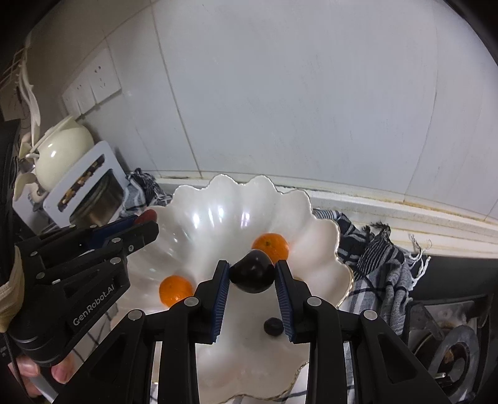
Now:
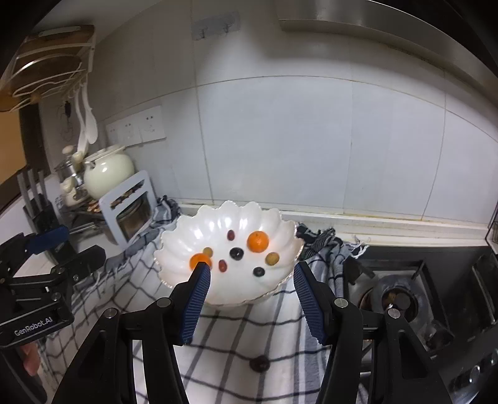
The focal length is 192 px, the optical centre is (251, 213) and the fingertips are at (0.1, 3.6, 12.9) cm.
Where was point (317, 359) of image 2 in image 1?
out of view
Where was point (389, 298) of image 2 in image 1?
[446, 354]
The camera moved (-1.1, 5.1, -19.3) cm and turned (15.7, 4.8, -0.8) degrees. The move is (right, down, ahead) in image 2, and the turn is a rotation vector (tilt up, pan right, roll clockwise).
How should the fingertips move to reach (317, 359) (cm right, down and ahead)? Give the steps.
Same point in image 1: out of view, so can't triangulate
Depth by eye ~ 20.1 cm
Right of the camera ~ 9.2 cm
Down from the camera ~ 20.6 cm
From the fingertips = (right, down, depth) - fingertips = (9.2, 20.6, 20.1) - (0.1, 3.6, 12.9) = (9.1, 17.0, 7.2) cm
Between the fingers? no
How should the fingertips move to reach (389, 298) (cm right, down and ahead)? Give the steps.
Same point in image 1: (446, 354)
Lens distortion: too large to triangulate
Depth by eye ~ 23.0 cm
Right of the camera ~ 22.3 cm
Down from the camera ~ 13.9 cm
From the fingertips = (right, down, depth) - fingertips = (22.3, 13.9, 23.0) - (0.1, 3.6, 12.9) = (22.2, 10.3, 10.1) cm
Between the fingers? no
